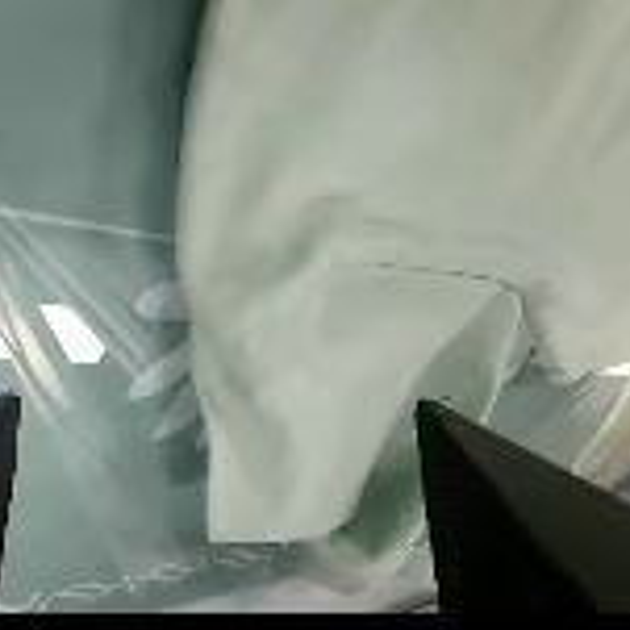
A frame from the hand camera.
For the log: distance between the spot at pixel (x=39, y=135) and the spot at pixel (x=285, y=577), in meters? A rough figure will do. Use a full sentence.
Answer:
Between the spot at pixel (x=39, y=135) and the spot at pixel (x=285, y=577), the distance is 0.25 meters.
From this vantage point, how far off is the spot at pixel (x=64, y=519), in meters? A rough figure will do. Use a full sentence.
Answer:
In this image, the depth of the spot at pixel (x=64, y=519) is roughly 0.25 meters.
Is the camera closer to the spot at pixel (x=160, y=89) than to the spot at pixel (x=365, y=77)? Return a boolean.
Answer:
True
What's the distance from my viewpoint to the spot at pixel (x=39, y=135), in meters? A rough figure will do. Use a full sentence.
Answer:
The spot at pixel (x=39, y=135) is at a depth of 0.18 meters.
